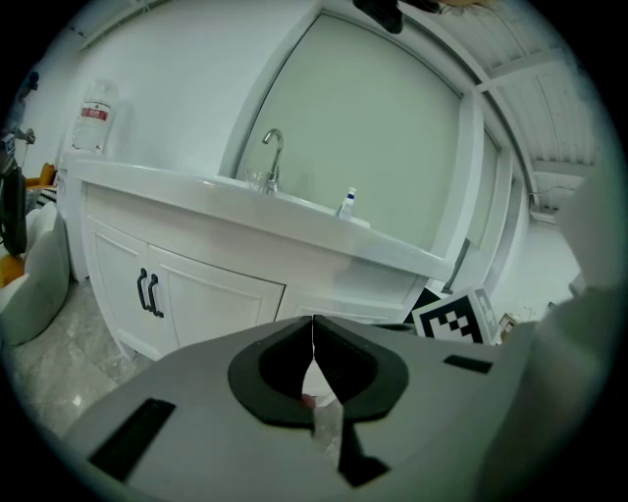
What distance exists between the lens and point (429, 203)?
3.025 feet

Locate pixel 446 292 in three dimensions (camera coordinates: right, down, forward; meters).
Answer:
(1.672, 0.549, 1.437)

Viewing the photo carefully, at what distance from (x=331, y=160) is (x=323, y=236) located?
2.408 feet

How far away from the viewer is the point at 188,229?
20.4 cm

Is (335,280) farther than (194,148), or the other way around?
(194,148)

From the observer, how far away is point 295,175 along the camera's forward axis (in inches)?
29.58

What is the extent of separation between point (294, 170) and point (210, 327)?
0.778 metres

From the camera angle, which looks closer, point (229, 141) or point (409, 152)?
point (229, 141)

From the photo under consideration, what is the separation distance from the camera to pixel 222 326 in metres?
0.274

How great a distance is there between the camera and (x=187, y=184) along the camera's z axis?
0.155 metres

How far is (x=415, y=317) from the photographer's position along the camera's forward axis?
0.130 meters

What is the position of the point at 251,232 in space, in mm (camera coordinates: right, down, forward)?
(-96, -25, 223)

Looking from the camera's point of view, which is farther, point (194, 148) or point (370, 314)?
point (194, 148)

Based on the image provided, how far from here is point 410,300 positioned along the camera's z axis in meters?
0.317

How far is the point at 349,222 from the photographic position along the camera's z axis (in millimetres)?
206

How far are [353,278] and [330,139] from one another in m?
0.802

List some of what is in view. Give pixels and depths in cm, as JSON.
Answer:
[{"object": "faucet", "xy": [273, 178], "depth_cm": 52.8}]

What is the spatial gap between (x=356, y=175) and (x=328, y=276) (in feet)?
2.461
